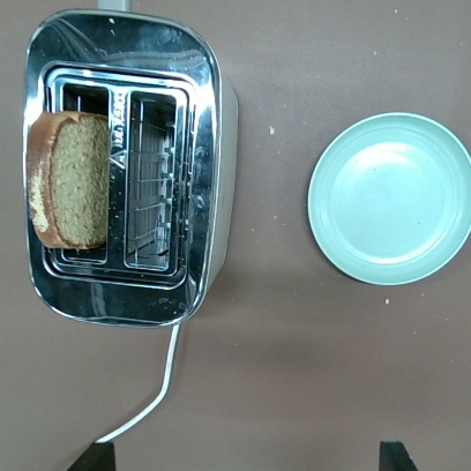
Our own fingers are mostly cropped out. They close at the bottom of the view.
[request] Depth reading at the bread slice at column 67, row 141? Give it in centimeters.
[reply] 32.1 cm
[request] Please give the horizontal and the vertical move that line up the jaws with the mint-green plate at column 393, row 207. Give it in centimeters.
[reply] right: 14.9 cm, then up: 11.9 cm
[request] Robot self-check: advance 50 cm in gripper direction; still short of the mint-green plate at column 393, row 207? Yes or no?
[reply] no
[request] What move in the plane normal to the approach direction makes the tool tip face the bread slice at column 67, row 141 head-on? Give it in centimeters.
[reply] left: 14.2 cm, then up: 15.0 cm
